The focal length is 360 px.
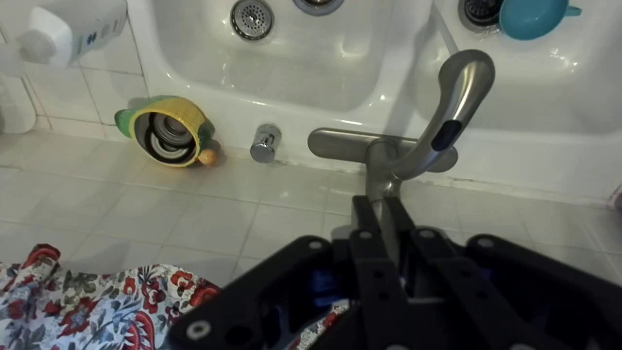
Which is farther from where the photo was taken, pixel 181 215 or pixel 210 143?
pixel 210 143

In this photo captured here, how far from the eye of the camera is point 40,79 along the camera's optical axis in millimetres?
627

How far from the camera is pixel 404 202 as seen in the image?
0.611 metres

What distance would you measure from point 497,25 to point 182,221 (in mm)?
648

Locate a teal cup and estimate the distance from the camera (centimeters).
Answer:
(527,19), 60.6 centimeters

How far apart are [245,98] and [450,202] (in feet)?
1.294

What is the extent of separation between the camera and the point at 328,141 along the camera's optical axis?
62.0cm

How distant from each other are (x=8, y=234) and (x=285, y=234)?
39.7cm

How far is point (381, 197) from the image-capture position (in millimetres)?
501

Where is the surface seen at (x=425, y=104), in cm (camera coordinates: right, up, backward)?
(18.6, 11.9, -58.7)

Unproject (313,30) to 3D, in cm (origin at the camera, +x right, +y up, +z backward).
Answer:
(0.1, 28.7, -69.9)

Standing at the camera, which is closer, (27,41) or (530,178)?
(27,41)

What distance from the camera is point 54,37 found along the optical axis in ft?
1.368

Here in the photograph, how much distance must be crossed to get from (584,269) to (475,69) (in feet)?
1.292

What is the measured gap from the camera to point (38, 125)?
27.41 inches

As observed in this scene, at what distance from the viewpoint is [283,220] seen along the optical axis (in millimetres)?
566

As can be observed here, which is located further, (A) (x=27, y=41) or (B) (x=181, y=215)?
(B) (x=181, y=215)

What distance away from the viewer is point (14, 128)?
69.3cm
